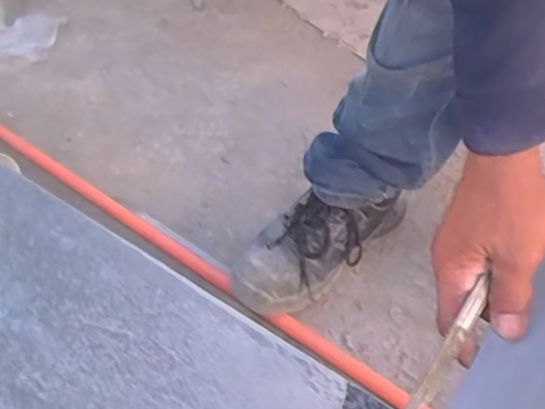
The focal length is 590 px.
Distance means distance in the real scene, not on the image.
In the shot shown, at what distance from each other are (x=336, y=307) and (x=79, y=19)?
2.686 ft

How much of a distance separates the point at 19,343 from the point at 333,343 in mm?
399

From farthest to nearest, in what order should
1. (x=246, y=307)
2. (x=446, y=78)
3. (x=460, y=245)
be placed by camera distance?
(x=246, y=307), (x=446, y=78), (x=460, y=245)

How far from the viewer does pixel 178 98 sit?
102.4 cm

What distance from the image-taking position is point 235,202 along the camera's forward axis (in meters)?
0.887

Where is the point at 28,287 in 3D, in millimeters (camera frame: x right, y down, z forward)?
(-198, 67, 467)

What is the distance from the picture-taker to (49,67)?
3.509ft

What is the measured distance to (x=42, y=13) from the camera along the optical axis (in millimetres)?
1176

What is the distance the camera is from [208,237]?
82.7cm

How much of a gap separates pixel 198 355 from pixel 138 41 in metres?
0.880

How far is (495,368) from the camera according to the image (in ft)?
1.375

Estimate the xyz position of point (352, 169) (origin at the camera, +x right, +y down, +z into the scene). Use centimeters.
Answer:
(9.4, -4.1, 70.3)

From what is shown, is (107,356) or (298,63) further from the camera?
(298,63)

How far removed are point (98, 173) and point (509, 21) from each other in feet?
2.258

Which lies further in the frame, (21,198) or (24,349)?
(21,198)

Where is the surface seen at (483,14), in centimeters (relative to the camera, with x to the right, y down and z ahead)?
(12.9, -11.6, 36.4)

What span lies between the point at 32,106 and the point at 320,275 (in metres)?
0.616

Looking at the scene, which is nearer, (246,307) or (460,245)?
(460,245)

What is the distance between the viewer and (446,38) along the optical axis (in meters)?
0.571

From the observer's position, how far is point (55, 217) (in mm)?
510

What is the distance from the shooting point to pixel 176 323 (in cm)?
44.8

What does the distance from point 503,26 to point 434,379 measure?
22.5 centimetres

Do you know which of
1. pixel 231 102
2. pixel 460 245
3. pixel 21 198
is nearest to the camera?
pixel 460 245
